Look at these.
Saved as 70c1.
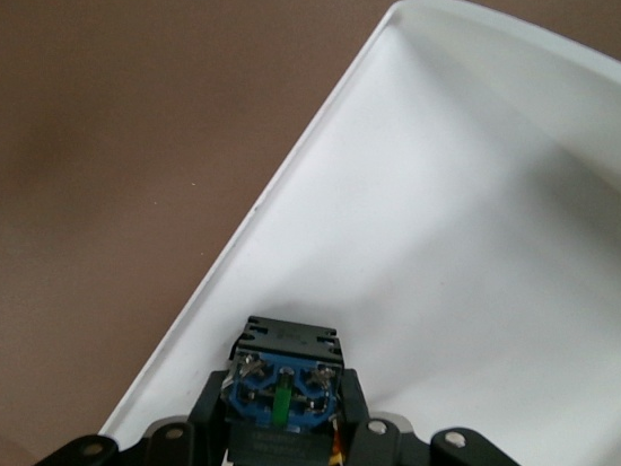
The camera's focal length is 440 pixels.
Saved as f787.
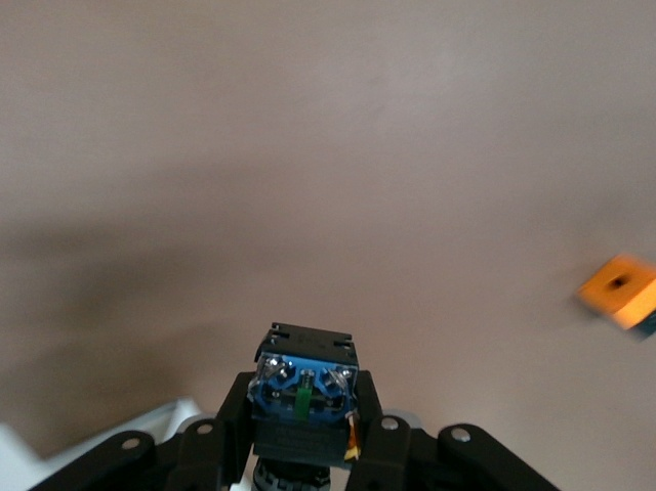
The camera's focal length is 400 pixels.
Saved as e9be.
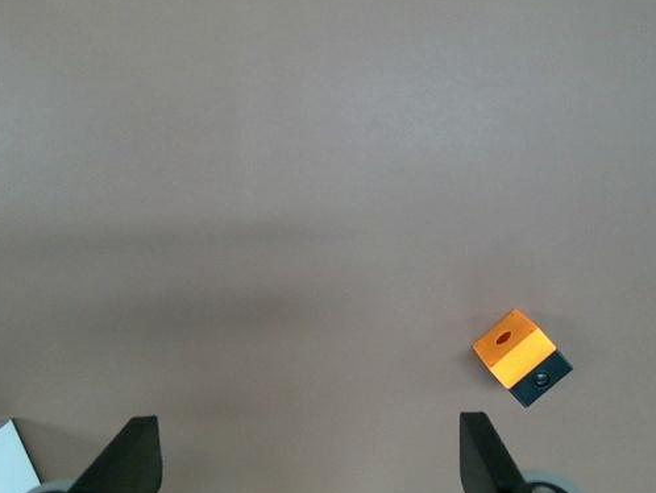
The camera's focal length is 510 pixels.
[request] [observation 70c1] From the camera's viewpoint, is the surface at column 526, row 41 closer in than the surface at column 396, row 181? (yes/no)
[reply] yes
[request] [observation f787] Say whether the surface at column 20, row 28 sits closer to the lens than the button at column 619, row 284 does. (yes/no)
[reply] yes
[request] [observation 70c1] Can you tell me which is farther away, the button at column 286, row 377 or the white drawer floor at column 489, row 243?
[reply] the white drawer floor
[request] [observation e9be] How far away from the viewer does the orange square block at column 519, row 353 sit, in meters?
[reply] approx. 0.548 m
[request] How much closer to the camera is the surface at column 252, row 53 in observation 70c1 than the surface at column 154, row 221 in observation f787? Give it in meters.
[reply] 0.149 m
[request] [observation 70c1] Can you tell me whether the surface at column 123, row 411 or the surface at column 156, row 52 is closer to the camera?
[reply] the surface at column 123, row 411
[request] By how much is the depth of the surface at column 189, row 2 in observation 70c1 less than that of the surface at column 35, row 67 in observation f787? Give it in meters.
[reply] 0.096 m
